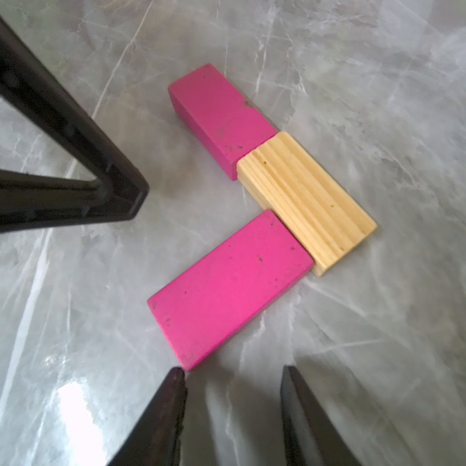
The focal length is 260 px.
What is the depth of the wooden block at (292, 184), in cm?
11.0
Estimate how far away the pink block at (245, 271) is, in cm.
9.5
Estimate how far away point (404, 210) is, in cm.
12.2
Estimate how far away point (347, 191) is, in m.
0.128
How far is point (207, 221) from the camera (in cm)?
12.6
